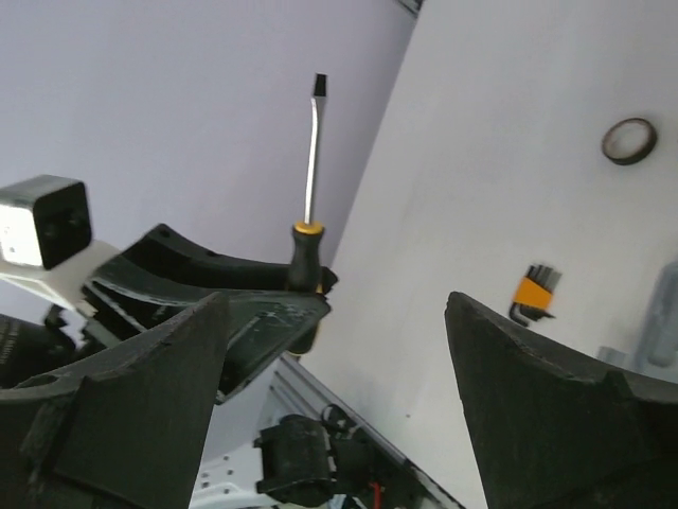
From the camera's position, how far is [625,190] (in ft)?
1.235

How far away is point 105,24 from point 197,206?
276 millimetres

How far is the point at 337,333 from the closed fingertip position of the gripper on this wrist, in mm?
536

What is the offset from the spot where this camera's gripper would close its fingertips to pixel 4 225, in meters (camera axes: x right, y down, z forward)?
(-0.167, -0.031, 0.055)

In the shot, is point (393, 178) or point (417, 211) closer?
point (417, 211)

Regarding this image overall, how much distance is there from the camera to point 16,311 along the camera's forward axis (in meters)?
0.579

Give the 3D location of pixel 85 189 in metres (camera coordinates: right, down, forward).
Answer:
(-0.145, -0.037, 0.231)

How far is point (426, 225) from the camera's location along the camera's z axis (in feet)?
1.899

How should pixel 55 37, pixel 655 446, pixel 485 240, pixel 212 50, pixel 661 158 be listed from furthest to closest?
pixel 212 50
pixel 55 37
pixel 485 240
pixel 661 158
pixel 655 446

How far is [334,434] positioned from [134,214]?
439mm

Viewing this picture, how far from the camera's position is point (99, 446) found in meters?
0.069

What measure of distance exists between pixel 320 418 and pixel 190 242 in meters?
0.449

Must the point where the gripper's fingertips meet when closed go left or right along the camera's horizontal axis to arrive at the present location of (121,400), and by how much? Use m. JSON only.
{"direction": "left", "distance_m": 0.039}

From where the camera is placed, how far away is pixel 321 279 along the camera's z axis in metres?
0.246

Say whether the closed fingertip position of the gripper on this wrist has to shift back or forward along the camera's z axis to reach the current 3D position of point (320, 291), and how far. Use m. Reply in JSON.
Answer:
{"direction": "forward", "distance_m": 0.085}

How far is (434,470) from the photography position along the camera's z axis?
1.481 ft

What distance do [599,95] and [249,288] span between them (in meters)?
0.409

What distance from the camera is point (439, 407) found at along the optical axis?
0.472 m

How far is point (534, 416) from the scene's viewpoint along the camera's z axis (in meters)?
0.085

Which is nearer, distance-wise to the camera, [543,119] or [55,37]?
[543,119]

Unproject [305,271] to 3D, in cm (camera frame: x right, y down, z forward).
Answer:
(-2.0, 1.0, 22.3)

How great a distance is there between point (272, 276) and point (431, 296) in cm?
32.4

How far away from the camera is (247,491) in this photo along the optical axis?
17.12 inches

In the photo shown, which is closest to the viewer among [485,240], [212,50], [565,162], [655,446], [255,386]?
[655,446]

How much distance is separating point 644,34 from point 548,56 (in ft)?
0.338

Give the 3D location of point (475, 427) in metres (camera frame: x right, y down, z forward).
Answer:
(0.039, 0.051, 0.120)

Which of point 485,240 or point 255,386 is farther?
point 255,386
